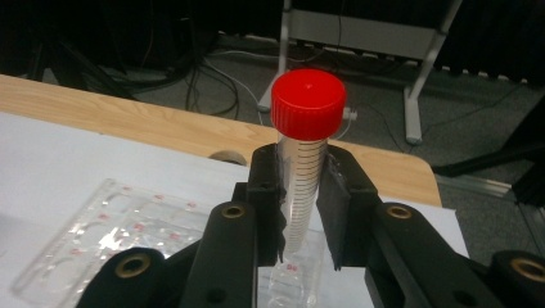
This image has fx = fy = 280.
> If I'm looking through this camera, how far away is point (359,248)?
Approximately 80 millimeters.
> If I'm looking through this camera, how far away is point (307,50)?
Approximately 1932 millimeters.
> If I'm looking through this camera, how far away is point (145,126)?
Approximately 382 millimeters.
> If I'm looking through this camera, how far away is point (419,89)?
Approximately 1460 millimeters.
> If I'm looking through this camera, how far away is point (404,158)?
Approximately 360 millimeters.
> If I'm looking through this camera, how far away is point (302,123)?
Approximately 67 millimeters.
